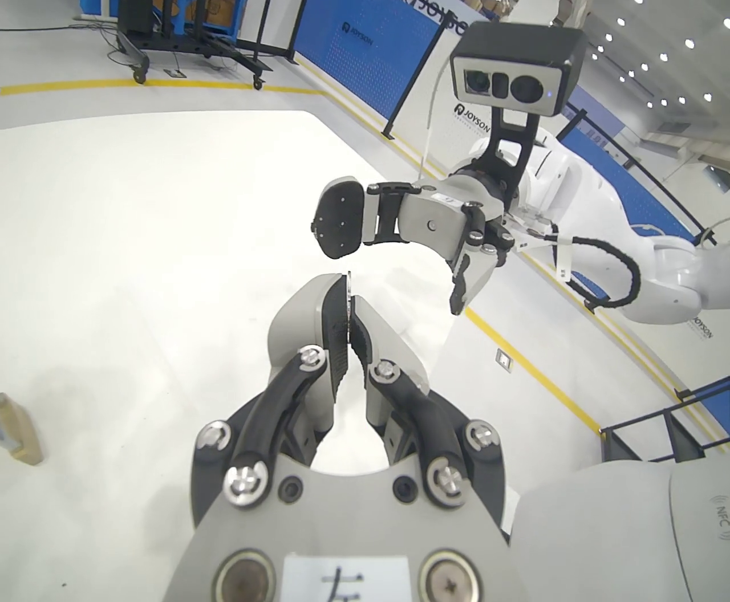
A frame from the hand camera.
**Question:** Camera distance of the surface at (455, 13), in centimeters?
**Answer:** 228.9

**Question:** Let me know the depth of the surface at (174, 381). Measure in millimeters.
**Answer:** 234

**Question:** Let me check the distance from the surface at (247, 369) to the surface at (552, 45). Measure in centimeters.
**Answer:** 32.2

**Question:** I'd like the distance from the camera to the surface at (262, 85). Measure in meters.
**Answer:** 2.366

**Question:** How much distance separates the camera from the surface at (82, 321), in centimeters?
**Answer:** 22.3

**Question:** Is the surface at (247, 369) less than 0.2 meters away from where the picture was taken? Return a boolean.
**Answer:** False

